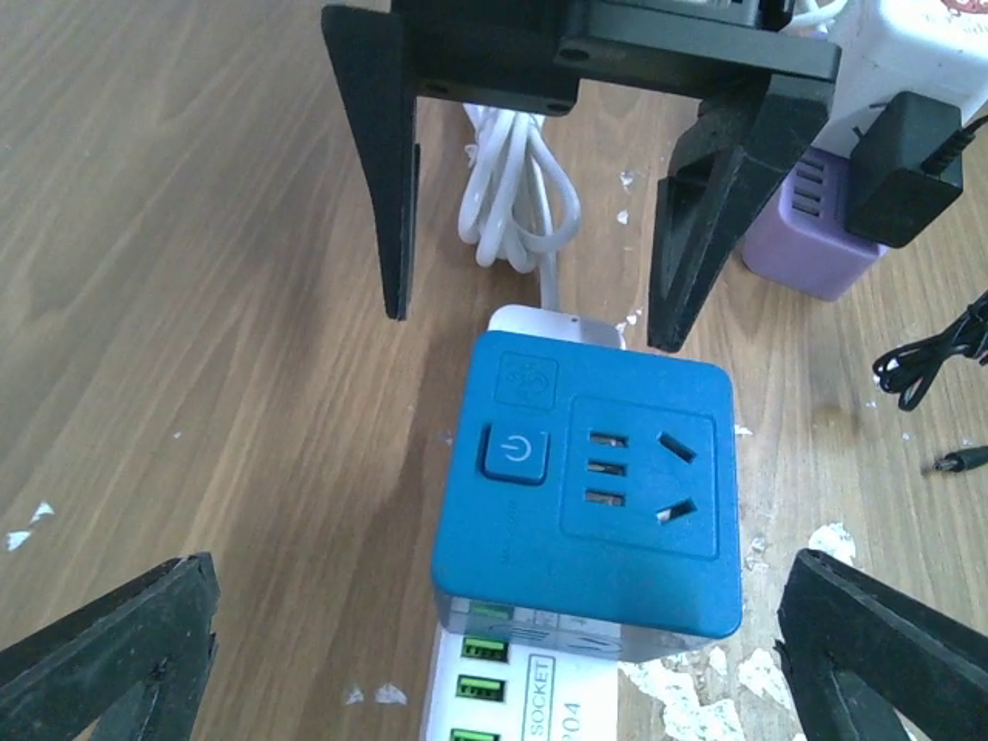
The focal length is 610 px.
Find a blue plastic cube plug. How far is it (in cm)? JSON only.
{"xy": [579, 479], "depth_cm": 12.1}
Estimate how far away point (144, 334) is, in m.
0.222
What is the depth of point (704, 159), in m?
0.179
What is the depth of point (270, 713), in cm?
17.2
